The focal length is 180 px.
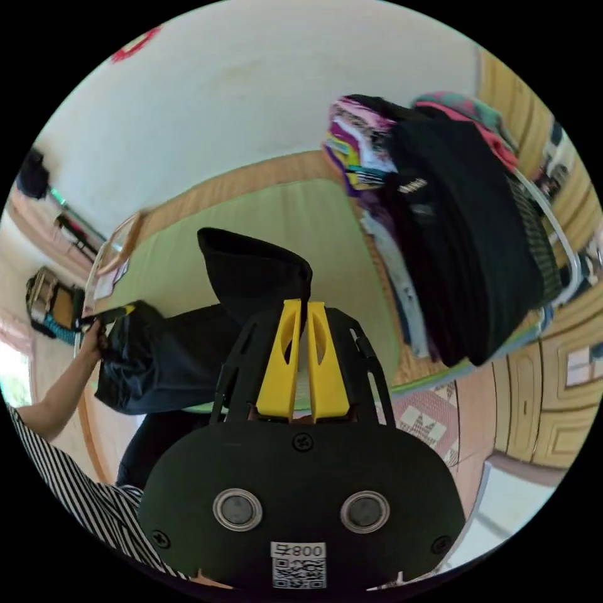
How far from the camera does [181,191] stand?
791 millimetres

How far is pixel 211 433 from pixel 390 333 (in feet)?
1.46

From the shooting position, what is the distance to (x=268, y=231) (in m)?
0.57

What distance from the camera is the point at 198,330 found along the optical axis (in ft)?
1.46

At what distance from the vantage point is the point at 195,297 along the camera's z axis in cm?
53.5

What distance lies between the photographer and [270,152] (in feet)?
2.34

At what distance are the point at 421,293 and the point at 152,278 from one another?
977 millimetres

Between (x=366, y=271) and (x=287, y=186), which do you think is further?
(x=287, y=186)

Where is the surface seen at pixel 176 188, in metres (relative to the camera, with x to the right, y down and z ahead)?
(-0.765, -0.720, 0.753)

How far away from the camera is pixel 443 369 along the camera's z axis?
35.5 centimetres

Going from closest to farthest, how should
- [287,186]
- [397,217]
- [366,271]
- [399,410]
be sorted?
[397,217] < [366,271] < [287,186] < [399,410]

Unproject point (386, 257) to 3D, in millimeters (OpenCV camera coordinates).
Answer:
(231, -133, 435)

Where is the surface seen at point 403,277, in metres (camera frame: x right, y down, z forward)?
(0.251, -0.073, 0.387)

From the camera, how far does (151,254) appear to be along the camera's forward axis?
0.66m

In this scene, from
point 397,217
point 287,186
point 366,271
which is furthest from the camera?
point 287,186

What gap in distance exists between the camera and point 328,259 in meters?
0.50

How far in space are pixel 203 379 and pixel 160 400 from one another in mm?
213

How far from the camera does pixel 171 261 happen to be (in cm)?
61.4

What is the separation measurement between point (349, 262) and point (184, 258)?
631mm

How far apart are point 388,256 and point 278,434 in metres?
0.48

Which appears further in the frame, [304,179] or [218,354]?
[304,179]

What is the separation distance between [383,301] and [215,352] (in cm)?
46.1
